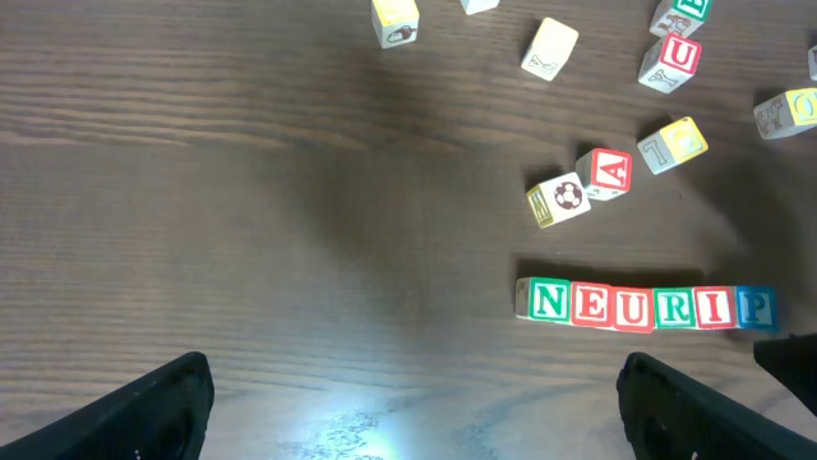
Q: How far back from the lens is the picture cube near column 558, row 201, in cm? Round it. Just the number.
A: 30
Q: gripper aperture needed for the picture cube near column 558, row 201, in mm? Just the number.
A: 40
